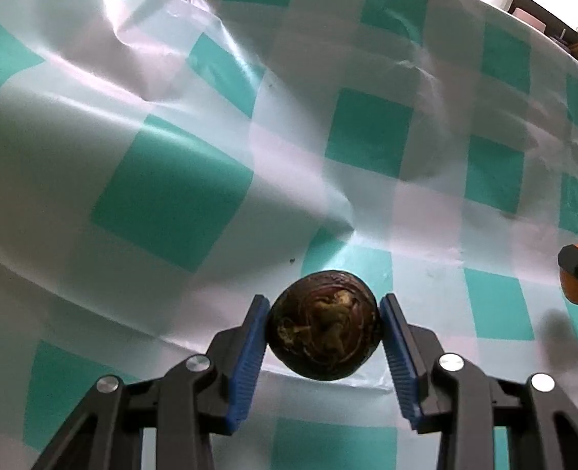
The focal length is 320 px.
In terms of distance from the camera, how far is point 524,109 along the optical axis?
205mm

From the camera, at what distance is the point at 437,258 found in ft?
0.651

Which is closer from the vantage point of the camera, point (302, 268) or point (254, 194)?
point (254, 194)

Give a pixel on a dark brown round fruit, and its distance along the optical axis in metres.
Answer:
(324, 327), 0.104 metres

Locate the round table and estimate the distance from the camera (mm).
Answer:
(173, 119), 123 mm

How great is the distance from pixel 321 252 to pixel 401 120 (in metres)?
0.117

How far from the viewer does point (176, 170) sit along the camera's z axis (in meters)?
0.119

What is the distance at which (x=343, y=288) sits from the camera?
11.3 centimetres

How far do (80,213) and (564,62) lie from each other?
0.402 m

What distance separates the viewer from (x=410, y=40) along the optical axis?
0.200 m

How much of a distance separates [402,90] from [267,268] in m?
0.163

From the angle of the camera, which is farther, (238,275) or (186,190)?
(238,275)

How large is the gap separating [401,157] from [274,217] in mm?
115

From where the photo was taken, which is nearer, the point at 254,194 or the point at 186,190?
the point at 186,190

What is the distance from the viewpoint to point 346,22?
0.655 ft

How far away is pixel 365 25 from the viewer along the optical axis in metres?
0.199

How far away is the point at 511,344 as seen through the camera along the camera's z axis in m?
0.157

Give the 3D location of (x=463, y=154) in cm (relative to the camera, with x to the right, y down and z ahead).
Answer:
(13.7, -6.4, 21.6)

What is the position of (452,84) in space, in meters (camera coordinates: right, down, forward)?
(0.127, -0.120, 0.206)
